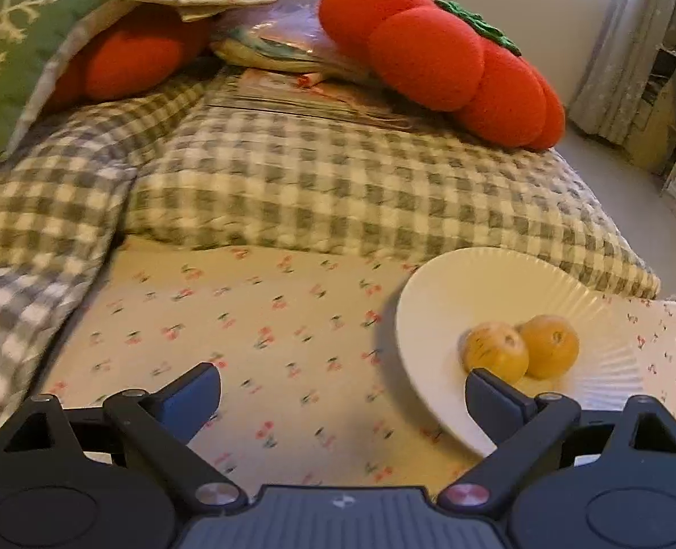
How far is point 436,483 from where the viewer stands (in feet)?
0.809

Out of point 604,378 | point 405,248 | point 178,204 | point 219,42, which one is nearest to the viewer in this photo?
point 604,378

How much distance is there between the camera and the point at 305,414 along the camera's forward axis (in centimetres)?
27.3

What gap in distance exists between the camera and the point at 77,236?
11.76 inches

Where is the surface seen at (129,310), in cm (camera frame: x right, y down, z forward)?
(-16.6, 2.8, 30.9)

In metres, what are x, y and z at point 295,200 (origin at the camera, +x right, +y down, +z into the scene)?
(-0.037, -0.065, 0.365)

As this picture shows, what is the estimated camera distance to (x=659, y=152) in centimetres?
181.5

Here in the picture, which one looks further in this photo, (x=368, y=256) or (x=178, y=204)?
(x=368, y=256)

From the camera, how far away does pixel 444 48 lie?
0.397 m

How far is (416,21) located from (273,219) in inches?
10.49

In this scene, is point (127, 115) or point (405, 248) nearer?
point (405, 248)

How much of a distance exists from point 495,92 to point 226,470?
17.49 inches

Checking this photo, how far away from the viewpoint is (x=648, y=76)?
1.667 metres

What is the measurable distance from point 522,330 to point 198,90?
1.726 feet

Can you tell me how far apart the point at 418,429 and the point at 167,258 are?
0.250 m

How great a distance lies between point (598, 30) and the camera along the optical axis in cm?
175.2

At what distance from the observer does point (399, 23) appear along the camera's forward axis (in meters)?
0.395
